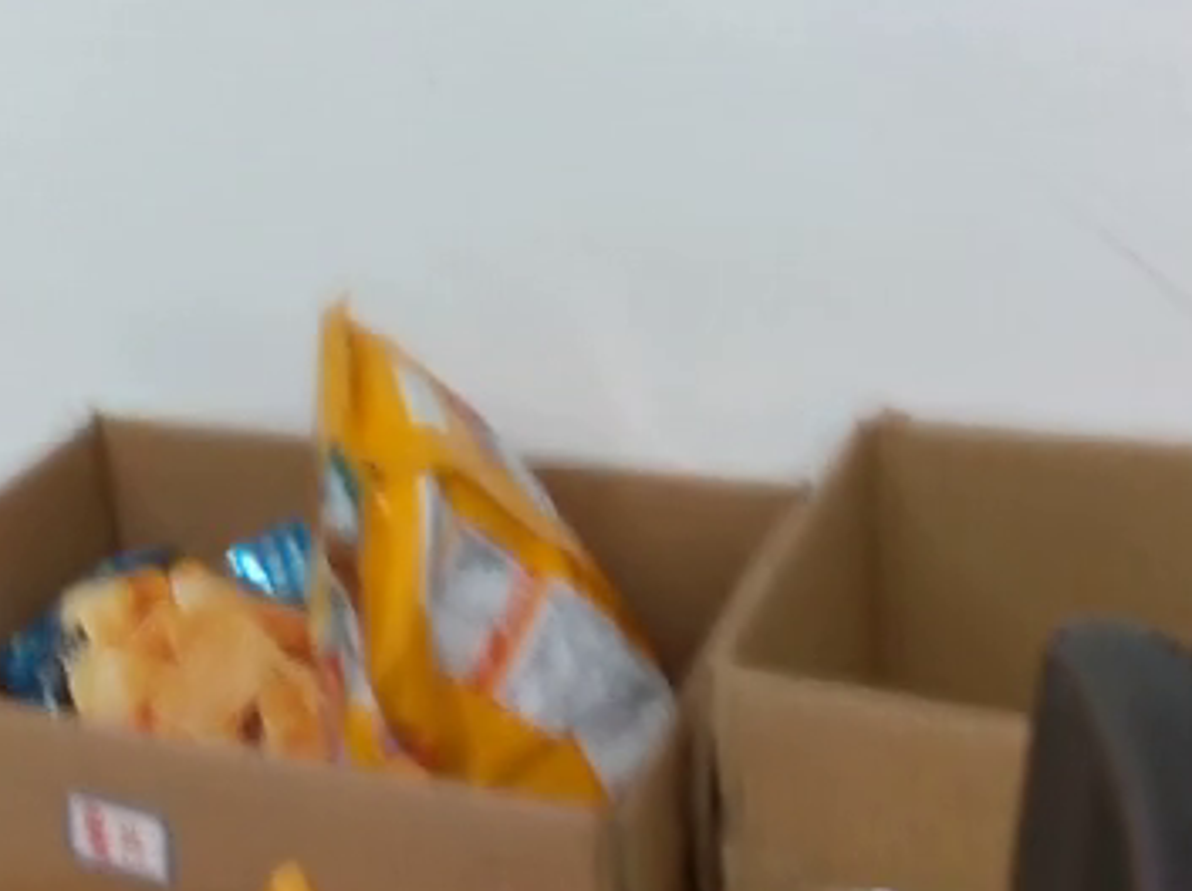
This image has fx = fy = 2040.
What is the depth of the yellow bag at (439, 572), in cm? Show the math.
True span ≈ 8.8 cm
Endpoints: (321, 657), (544, 498)
Span in pixels = √((544 - 321)² + (657 - 498)²) = 274 px
Distance = focal length × true span / span in pixels = 2040 × 8.8 / 274 = 65.5 cm
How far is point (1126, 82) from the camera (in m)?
0.65
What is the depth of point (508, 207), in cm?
76.6
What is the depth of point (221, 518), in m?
0.85
